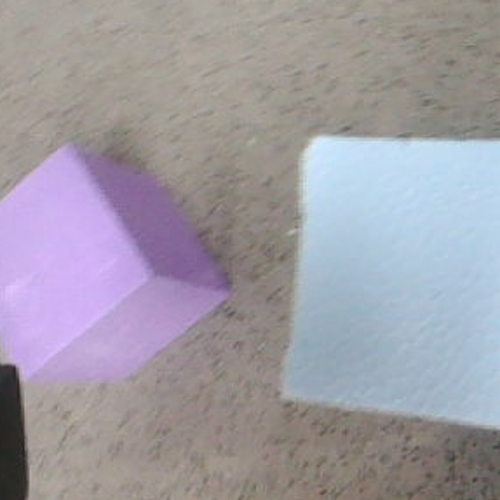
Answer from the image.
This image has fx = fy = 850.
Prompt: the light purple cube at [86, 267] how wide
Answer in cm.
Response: 8.1 cm

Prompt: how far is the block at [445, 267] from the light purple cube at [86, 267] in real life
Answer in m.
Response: 0.145 m

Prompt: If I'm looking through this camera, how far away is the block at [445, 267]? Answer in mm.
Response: 176 mm

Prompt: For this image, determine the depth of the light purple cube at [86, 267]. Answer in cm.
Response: 28.0 cm

